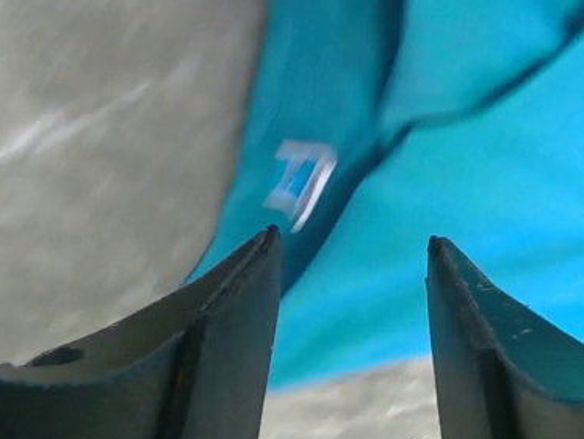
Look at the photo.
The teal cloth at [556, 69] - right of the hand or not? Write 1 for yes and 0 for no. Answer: 1
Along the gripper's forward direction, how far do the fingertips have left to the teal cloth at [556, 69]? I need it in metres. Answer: 0.073 meters
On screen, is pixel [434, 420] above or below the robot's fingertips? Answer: below
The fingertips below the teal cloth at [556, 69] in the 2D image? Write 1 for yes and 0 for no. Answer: 1
